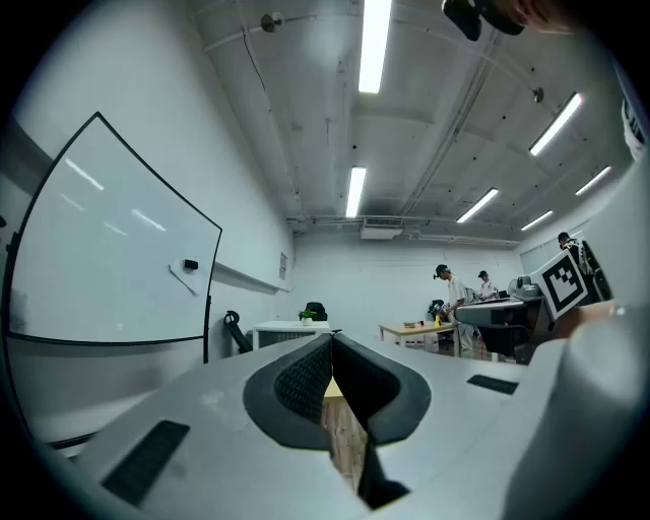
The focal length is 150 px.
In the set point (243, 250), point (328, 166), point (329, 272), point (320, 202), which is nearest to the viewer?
point (243, 250)

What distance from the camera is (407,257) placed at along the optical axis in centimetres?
370.6

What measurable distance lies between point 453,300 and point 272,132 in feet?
10.115

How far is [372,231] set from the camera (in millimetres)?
3409

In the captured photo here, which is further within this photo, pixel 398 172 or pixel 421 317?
pixel 421 317

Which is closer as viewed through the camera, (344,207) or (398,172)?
(398,172)

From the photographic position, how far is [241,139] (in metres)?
1.395

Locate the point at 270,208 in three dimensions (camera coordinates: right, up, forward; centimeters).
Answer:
(-96.0, 85.4, 242.2)

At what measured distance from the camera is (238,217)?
1552mm

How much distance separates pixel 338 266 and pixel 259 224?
216.2 cm

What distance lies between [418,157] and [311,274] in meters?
3.256

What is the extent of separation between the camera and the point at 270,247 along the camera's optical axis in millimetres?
2476

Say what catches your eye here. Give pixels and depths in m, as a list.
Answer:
- oven [288,332]: 0.774 m

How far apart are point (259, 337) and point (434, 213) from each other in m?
4.648

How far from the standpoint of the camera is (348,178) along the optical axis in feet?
8.140

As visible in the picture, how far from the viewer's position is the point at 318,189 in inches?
107.53

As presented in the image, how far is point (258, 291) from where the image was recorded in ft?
7.441

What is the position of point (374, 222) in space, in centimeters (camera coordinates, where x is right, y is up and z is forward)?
(105.2, 82.5, 333.5)
